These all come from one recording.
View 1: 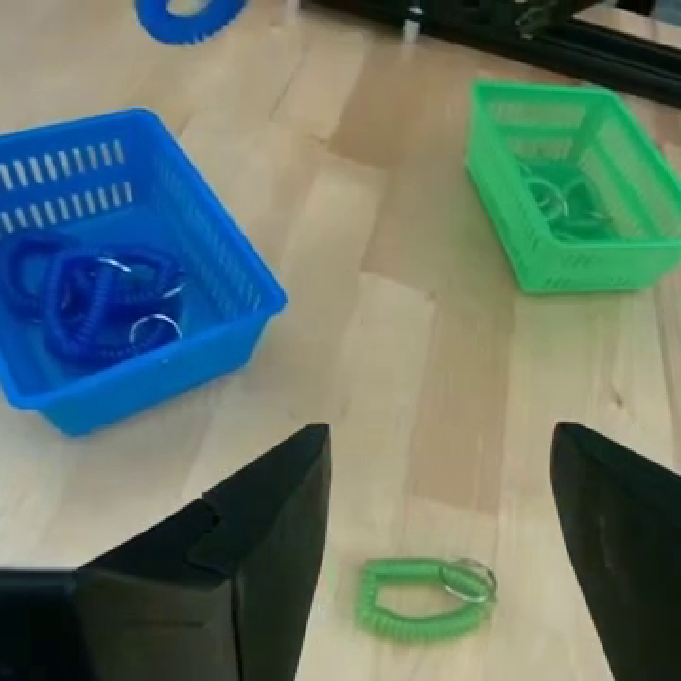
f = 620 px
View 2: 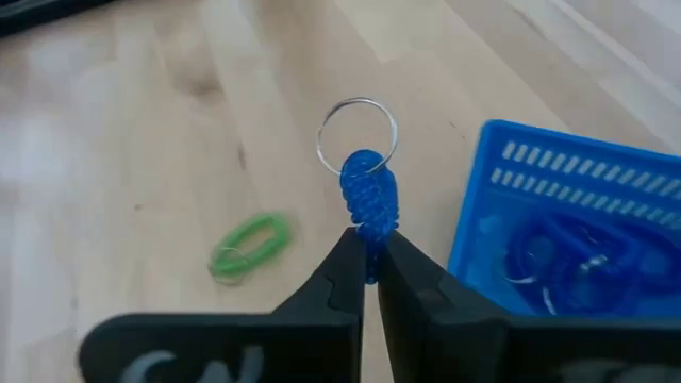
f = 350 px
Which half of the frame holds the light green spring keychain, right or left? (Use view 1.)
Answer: Right
